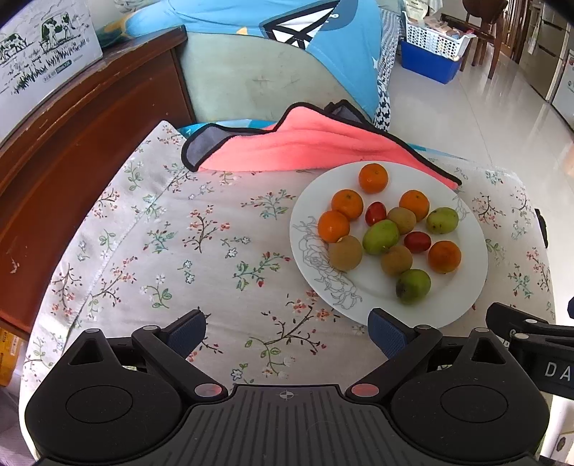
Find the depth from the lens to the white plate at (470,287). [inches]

Around 8.1 inches

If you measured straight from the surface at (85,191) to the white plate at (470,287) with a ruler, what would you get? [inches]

Around 17.4 inches

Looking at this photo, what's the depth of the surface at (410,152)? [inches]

Around 11.9 inches

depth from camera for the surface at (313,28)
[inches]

Around 10.3 inches

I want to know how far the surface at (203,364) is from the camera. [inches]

Around 7.9 inches

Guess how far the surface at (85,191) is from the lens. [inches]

Around 10.3 inches

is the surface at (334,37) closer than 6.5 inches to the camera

No

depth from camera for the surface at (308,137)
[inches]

Around 12.2 inches

